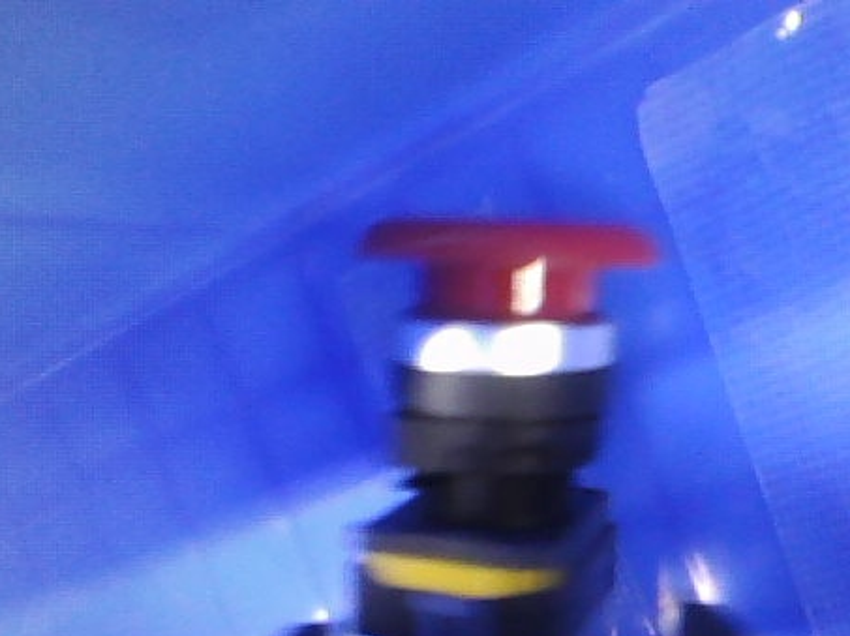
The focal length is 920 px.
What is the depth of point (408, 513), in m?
0.118
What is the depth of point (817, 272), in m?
0.130
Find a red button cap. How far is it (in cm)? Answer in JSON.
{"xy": [501, 271], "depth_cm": 11.1}
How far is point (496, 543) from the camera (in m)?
0.112
